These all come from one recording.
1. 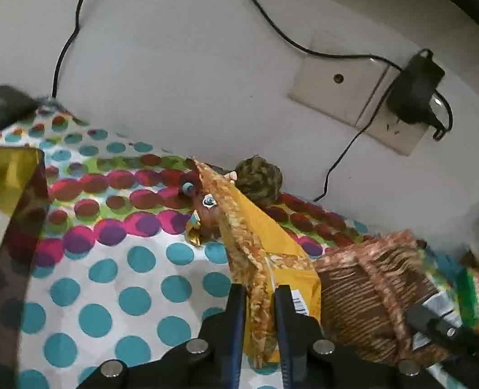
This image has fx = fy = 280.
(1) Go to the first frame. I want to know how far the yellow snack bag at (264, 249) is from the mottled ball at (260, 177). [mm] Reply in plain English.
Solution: Going straight from the yellow snack bag at (264, 249) to the mottled ball at (260, 177) covers 168 millimeters.
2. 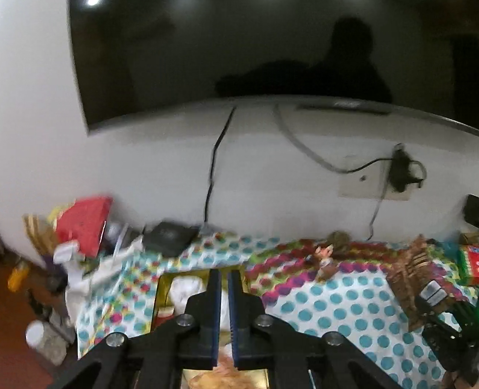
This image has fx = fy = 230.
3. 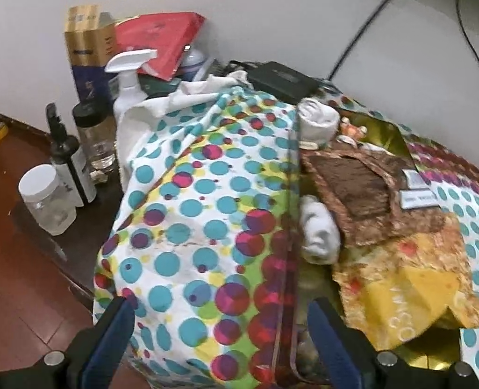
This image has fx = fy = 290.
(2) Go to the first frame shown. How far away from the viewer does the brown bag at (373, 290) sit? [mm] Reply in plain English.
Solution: Judging by eye, the brown bag at (373, 290) is 188 millimeters from the camera.
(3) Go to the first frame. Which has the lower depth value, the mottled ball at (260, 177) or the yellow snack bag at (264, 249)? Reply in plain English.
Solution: Comparing the mottled ball at (260, 177) with the yellow snack bag at (264, 249), the nearer to the camera is the yellow snack bag.
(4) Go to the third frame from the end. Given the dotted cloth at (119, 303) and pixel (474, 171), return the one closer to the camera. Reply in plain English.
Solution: Of the dotted cloth at (119, 303) and pixel (474, 171), the shallower in depth is the dotted cloth at (119, 303).
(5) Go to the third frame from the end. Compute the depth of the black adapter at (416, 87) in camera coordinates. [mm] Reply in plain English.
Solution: Along the camera's viewing axis, the black adapter at (416, 87) is 212 millimeters out.
